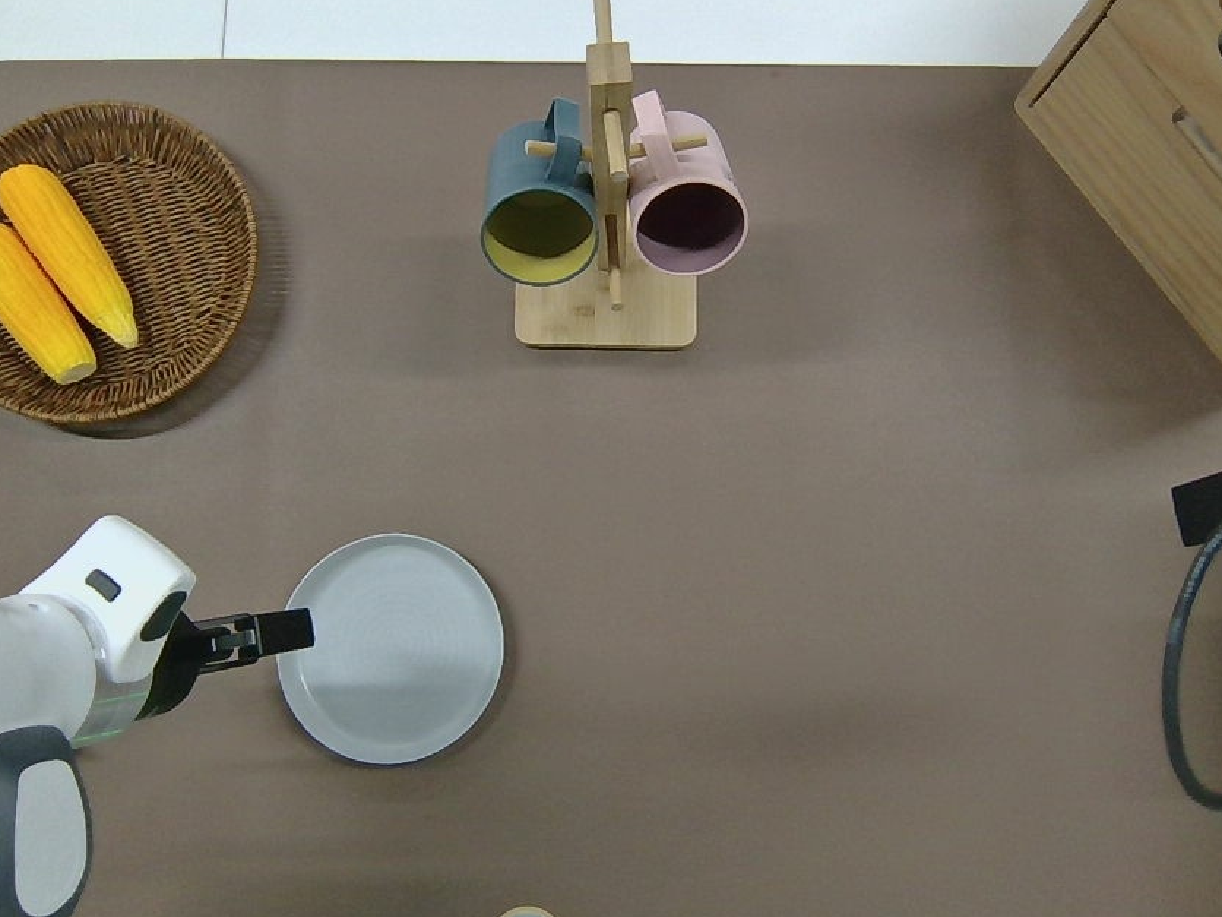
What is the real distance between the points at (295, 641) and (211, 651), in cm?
5.5
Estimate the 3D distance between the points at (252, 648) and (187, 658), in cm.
3.8
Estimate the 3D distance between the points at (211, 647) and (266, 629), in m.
0.035
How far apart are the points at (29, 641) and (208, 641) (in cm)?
14.7
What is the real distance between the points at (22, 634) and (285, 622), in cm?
18.9
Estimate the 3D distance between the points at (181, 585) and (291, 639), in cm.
12.2
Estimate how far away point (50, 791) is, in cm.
48.0
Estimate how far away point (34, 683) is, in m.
0.499
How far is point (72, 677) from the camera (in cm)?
52.5
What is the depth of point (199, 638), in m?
0.641
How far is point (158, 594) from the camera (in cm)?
56.2
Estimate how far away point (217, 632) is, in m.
0.655
